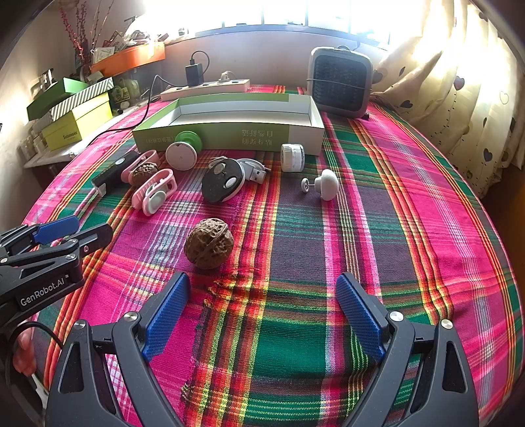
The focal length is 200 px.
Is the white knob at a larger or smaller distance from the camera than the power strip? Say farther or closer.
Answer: Closer.
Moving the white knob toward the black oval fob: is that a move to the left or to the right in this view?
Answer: Left.
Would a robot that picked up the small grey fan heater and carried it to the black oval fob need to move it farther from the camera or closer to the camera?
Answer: Closer.
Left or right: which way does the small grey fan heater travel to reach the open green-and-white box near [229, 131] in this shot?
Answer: Left.
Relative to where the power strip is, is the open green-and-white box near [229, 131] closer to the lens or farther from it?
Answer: Closer.
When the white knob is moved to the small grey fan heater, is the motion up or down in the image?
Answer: Up.
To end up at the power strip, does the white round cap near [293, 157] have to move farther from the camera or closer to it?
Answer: Farther.
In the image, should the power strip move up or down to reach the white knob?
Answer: Down.
